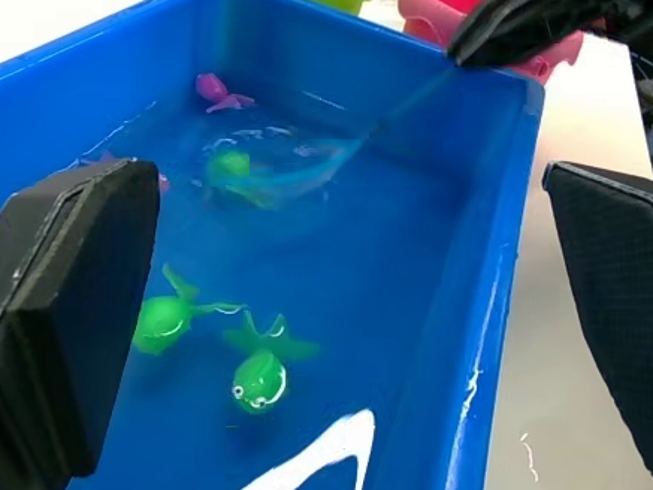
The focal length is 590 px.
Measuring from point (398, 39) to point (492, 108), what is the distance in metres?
0.055

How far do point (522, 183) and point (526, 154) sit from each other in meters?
0.020

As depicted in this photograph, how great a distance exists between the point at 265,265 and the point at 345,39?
12.9cm

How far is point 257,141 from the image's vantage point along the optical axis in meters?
0.313

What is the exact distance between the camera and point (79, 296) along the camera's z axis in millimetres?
64

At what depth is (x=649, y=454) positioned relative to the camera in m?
0.074

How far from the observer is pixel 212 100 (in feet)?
1.077

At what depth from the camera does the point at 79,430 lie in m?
0.068

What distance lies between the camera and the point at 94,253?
0.068 metres

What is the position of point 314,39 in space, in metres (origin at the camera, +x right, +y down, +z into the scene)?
(-0.007, -0.108, 0.302)

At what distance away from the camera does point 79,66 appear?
0.228 meters

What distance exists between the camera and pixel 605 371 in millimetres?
84

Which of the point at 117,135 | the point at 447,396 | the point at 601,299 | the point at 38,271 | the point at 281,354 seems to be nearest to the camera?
the point at 38,271

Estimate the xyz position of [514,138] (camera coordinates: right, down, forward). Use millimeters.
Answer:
(71, -40, 220)

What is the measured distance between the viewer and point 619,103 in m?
0.466

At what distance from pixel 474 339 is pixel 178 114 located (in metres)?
0.228

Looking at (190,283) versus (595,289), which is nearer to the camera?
(595,289)

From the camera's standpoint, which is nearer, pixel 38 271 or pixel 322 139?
pixel 38 271

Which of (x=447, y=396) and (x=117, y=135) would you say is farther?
(x=117, y=135)

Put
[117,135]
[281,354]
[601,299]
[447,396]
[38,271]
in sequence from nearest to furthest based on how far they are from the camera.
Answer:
1. [38,271]
2. [601,299]
3. [447,396]
4. [281,354]
5. [117,135]

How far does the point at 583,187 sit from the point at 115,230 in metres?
0.067

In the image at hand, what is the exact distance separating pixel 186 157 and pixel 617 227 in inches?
9.52

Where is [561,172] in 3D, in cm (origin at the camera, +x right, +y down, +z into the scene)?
(3.8, -1.2, 9.5)
